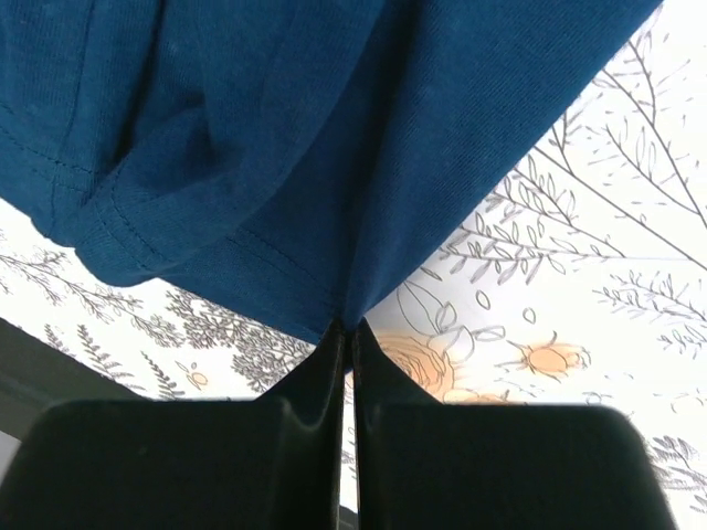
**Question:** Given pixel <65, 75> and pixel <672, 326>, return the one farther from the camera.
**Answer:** pixel <672, 326>

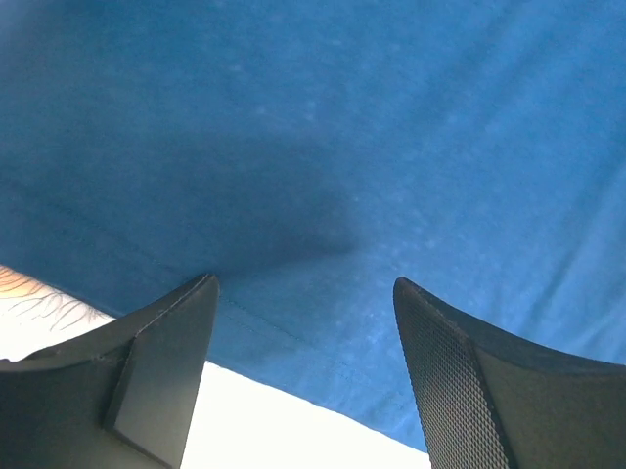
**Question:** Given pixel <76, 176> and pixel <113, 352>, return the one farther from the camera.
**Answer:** pixel <76, 176>

